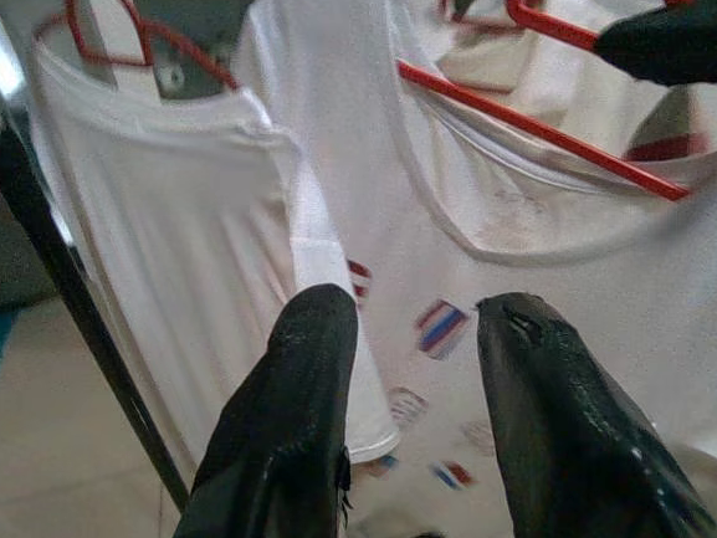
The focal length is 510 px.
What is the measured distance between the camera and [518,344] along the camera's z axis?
0.257 feet

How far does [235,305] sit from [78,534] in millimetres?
682

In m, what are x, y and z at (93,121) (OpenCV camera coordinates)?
(-0.219, -0.122, 0.422)

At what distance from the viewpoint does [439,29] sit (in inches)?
14.98

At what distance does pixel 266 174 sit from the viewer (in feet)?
1.150

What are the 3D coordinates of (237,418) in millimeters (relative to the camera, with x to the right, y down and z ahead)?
(-16, 20, 67)

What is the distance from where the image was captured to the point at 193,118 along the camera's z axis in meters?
0.355

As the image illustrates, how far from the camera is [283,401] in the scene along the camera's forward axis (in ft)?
0.219

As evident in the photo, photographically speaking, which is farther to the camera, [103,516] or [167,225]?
[103,516]

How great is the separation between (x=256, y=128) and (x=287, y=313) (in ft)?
0.879

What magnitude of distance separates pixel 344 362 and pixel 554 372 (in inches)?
1.23

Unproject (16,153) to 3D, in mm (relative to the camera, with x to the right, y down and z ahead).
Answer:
(-271, -92, 407)

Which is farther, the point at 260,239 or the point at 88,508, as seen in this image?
the point at 88,508

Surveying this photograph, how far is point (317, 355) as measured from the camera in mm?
75

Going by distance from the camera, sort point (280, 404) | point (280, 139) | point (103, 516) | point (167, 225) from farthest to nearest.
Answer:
point (103, 516), point (167, 225), point (280, 139), point (280, 404)

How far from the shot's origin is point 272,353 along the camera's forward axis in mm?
77

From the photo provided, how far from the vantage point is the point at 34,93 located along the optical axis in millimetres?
449

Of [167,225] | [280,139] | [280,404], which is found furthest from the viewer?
[167,225]

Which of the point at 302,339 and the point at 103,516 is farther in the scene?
the point at 103,516

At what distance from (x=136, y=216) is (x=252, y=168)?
0.603 feet

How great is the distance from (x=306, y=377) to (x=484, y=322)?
0.044 meters

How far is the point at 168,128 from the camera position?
1.232 feet

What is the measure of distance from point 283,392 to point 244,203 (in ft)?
1.075
